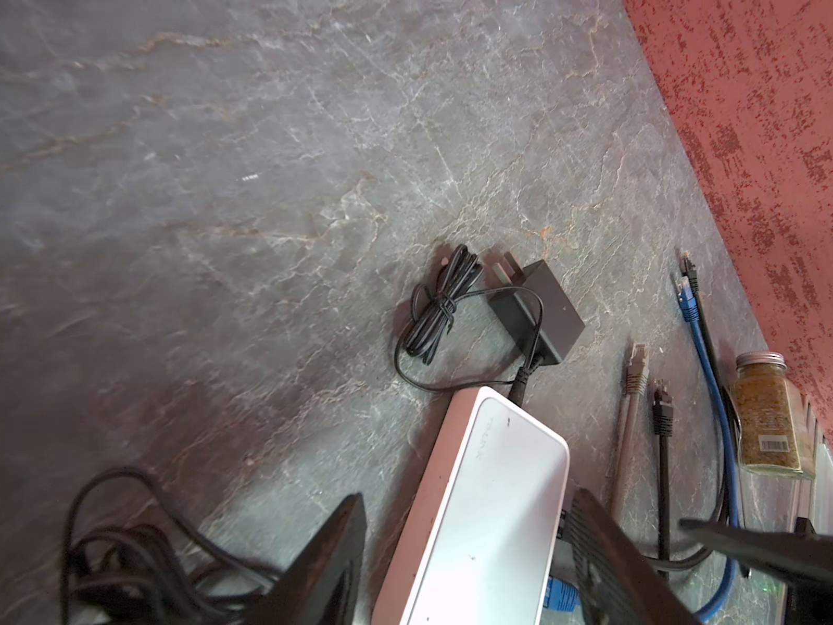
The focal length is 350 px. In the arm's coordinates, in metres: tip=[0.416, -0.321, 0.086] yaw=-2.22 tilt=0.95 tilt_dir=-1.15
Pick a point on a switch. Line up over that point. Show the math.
Switch: at (491, 498)
Spot straight below the gripper: (369, 486)
Gap right in the picture ≈ 0.047 m
Gap up in the picture ≈ -0.006 m
Picture right, in the arm's axes = (cos(yaw), sin(yaw)) = (cos(-2.22), sin(-2.22)) = (-0.605, -0.797)
Picture up, in the arm's axes = (-sin(yaw), cos(yaw)) = (0.797, -0.605)
Move = gap right × picture right + gap up × picture up = 0.047 × (-0.605, -0.797) + (-0.006) × (0.797, -0.605) = (-0.033, -0.034) m
Goal = tip + move = (0.416, -0.321) + (-0.033, -0.034) = (0.383, -0.355) m
Length of the move = √((-0.033)² + (-0.034)²) = 0.047 m
Lined up to begin with (within 0.02 m)? 0.047 ≥ 0.02, so no
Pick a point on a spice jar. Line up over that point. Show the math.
Spice jar: at (772, 416)
Spot straight below the gripper: (369, 486)
Gap right in the picture ≈ 0.392 m
Gap up in the picture ≈ 0.035 m
Picture right, in the arm's axes = (cos(yaw), sin(yaw)) = (cos(-2.22), sin(-2.22)) = (-0.605, -0.797)
Picture up, in the arm's axes = (-sin(yaw), cos(yaw)) = (0.797, -0.605)
Move = gap right × picture right + gap up × picture up = 0.392 × (-0.605, -0.797) + 0.035 × (0.797, -0.605) = (-0.209, -0.334) m
Goal = tip + move = (0.416, -0.321) + (-0.209, -0.334) = (0.207, -0.655) m
Length of the move = √((-0.209)² + (-0.334)²) = 0.394 m
Lined up to begin with (within 0.02 m)? 0.394 ≥ 0.02, so no
